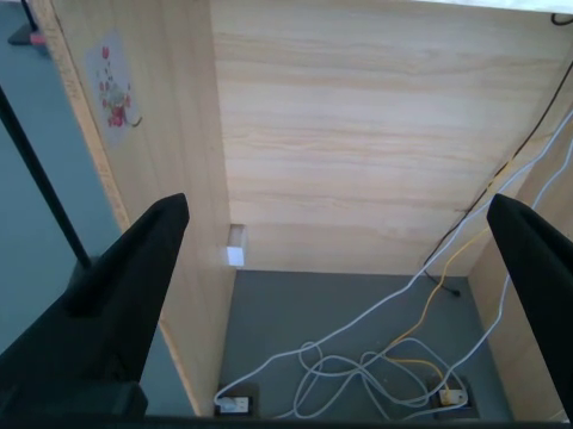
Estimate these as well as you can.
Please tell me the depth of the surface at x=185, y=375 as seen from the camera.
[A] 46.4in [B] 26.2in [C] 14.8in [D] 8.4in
[B]
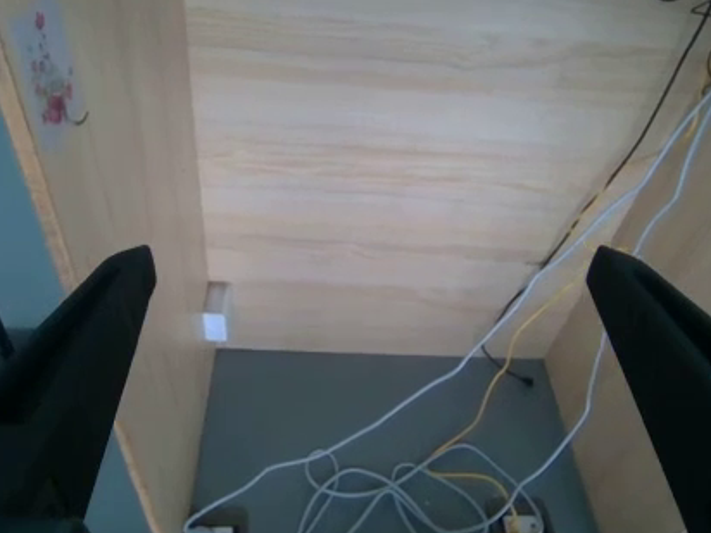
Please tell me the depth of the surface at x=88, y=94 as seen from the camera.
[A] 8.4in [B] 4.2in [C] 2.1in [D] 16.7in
[D]
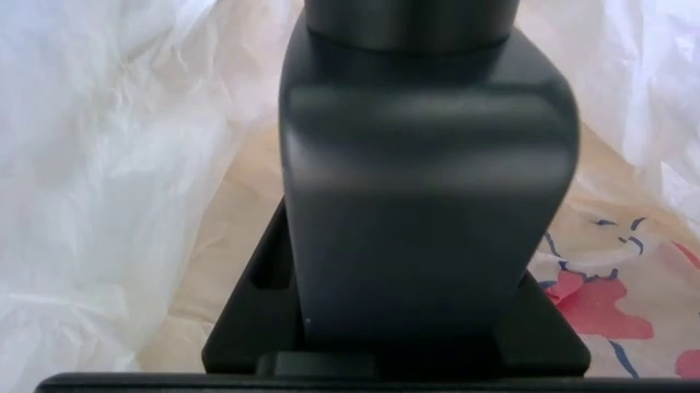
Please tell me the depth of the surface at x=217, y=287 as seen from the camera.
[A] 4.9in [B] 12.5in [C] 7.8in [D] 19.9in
[A]
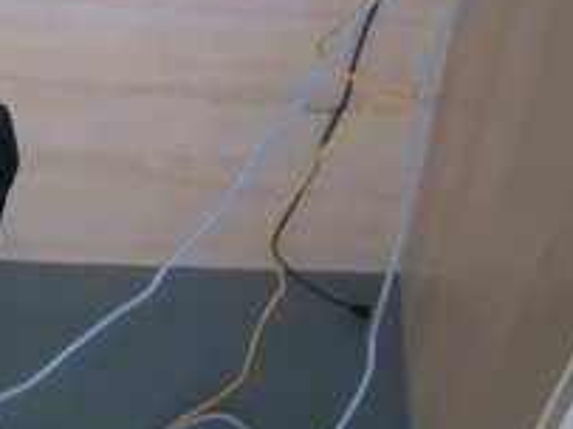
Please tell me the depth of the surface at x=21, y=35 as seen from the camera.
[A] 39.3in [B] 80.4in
[A]
